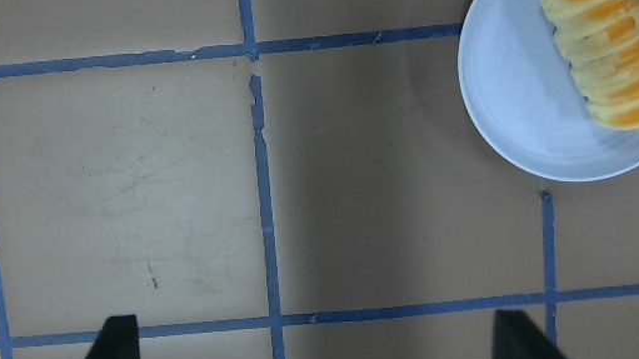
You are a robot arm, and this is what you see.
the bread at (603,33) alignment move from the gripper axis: Right 24 centimeters, up 9 centimeters.
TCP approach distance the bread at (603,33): 28 centimeters.
